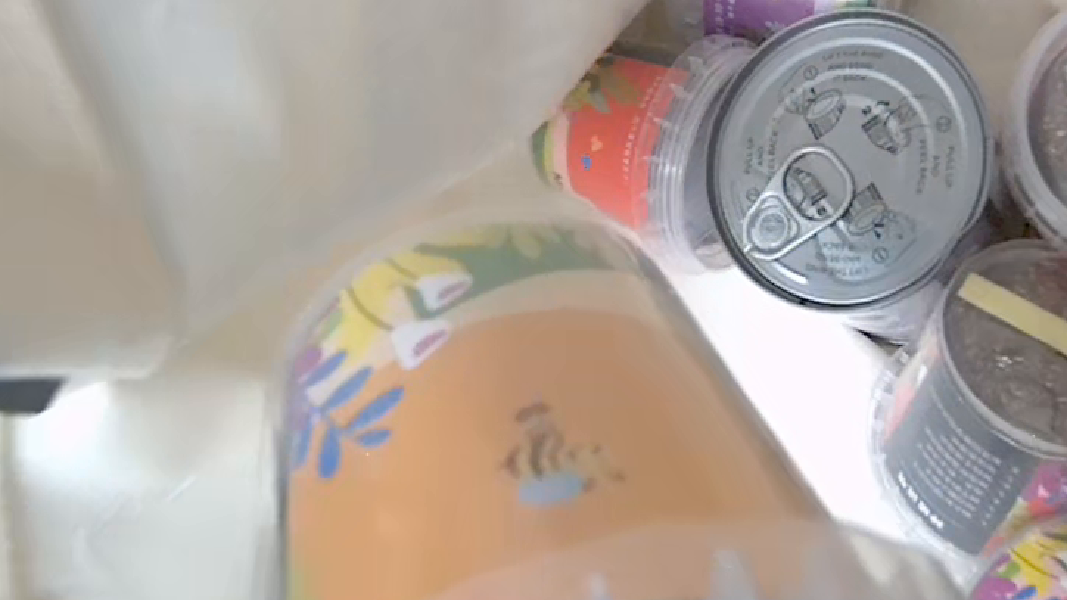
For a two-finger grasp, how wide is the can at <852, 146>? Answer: 7.6 cm.
